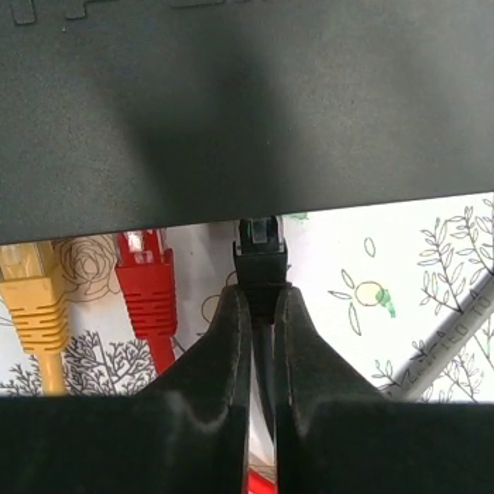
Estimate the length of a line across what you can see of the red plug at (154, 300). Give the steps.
True span ≈ 1.3 cm
Endpoints: (125, 303), (176, 299)
Span in the image = √((176 − 125)² + (303 − 299)²) = 51 px
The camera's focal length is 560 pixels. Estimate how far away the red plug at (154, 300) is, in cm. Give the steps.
Distance = focal length × true span / span in the image = 560 × 1.3 / 51 = 14.3 cm
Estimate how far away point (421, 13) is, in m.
0.106
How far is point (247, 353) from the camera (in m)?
0.102
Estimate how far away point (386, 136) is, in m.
0.115
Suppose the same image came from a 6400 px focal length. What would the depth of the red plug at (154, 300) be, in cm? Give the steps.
Distance = focal length × true span / span in the image = 6400 × 1.3 / 51 = 163.1 cm
